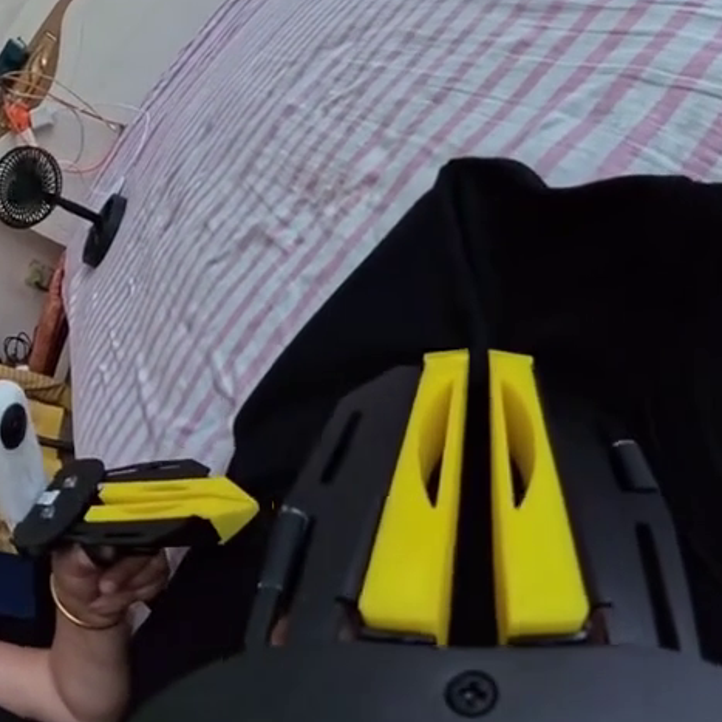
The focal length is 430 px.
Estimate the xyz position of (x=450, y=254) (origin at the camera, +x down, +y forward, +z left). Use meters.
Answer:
(-0.069, 0.267, -0.056)

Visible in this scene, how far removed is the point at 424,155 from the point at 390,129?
0.076 m

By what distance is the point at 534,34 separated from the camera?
31.0 cm

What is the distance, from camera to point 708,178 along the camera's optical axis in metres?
0.174

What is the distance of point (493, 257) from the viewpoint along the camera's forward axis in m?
0.250

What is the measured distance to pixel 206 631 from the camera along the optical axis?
0.361 m

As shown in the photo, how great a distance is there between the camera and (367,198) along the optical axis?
39.4 cm

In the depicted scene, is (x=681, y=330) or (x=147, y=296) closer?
(x=681, y=330)

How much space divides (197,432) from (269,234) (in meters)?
0.237

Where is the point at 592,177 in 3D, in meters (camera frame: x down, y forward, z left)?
(-0.118, 0.230, -0.141)

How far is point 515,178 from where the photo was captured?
0.765ft

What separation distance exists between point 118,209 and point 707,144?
1.321 meters

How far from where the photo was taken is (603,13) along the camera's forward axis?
0.850 ft

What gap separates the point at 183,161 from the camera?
2.780 ft

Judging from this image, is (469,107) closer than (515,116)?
No

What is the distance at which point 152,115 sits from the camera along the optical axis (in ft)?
4.238

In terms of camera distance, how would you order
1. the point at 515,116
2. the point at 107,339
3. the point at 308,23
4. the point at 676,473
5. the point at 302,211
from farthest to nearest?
the point at 107,339, the point at 308,23, the point at 302,211, the point at 515,116, the point at 676,473

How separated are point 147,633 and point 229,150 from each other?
70.2 cm

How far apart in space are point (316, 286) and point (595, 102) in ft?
0.922

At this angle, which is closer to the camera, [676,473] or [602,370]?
[676,473]

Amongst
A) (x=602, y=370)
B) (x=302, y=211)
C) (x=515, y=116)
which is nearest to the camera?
(x=602, y=370)

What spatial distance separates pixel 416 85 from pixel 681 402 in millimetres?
405

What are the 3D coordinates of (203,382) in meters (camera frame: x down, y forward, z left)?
(0.025, 0.499, 0.185)
